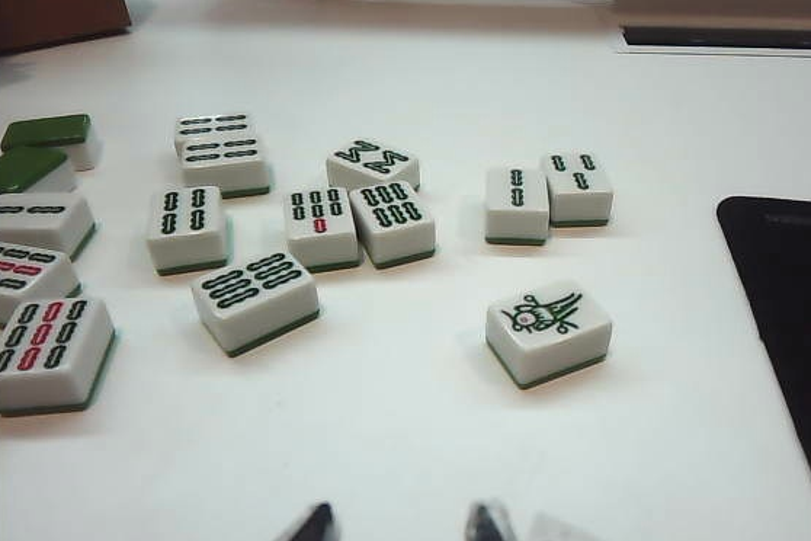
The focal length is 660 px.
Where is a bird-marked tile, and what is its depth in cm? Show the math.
Location: (550, 330)
Endpoints: (492, 351), (604, 311)
Apparent size = sqrt((604 - 492)^2 + (351 - 311)^2) = 119 px
Actual size ≈ 4.9 cm
Distance from the camera = focal length * actual size / apparent size = 660 * 4.9 / 119 = 27.2 cm
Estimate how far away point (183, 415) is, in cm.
25.2
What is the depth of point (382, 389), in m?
0.265
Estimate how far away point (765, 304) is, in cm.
30.6
